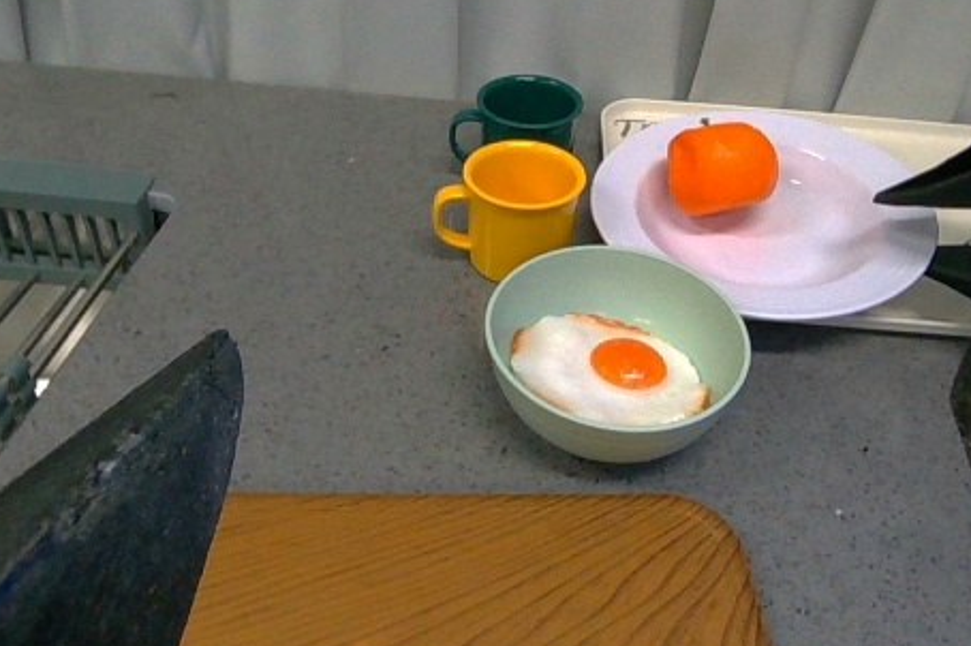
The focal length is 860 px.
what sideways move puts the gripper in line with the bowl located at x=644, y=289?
67mm right
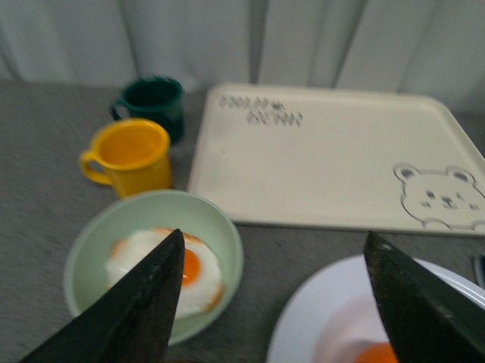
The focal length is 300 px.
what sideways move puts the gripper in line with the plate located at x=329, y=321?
61mm right
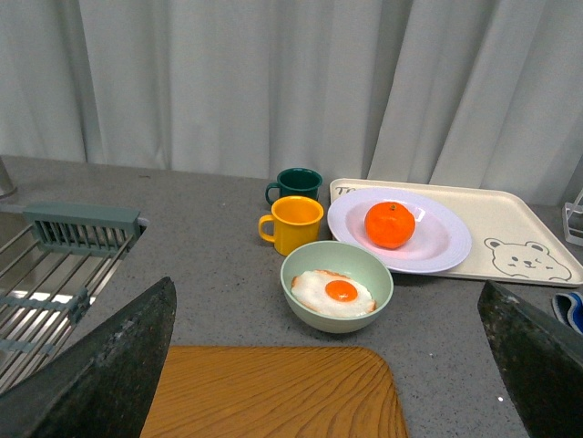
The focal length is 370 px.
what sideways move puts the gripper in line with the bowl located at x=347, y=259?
67mm right
